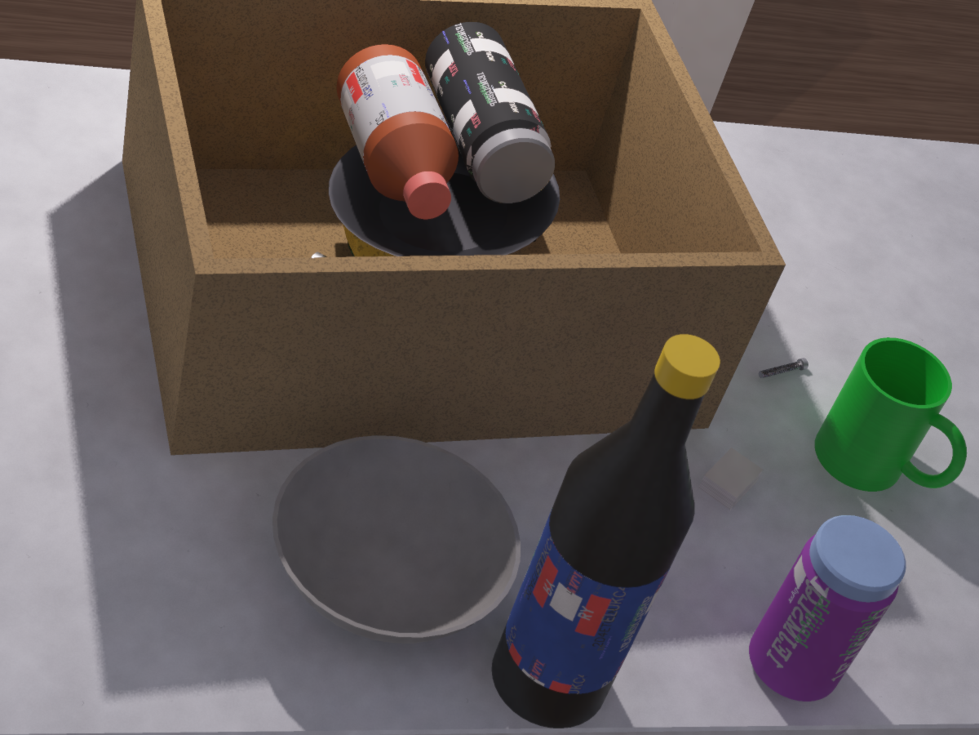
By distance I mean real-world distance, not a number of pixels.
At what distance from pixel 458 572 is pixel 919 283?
0.55 m

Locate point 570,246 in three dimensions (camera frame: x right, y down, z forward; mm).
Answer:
(66, -98, 1379)

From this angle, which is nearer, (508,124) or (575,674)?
(575,674)

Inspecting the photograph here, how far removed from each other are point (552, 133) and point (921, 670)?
0.53m

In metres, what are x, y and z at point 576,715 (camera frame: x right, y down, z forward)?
(0.054, 0.216, 1.058)

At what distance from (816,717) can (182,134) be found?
0.56m

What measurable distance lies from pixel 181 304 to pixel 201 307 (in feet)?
0.12

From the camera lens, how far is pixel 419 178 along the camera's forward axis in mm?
1137

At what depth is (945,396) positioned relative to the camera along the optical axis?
1217 mm

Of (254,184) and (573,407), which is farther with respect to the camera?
(254,184)

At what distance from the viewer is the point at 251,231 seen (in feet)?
4.29

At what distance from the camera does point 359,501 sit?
3.726 ft

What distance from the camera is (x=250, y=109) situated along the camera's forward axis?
1.31m

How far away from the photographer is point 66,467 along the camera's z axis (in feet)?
3.67

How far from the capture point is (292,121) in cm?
133.1

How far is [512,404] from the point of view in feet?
3.92

